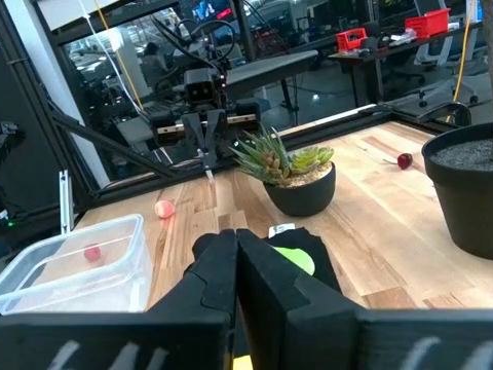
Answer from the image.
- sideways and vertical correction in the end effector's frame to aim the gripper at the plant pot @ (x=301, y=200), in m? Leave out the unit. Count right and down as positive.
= [0.117, 0.123]
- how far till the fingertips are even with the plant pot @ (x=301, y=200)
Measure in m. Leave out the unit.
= 0.320
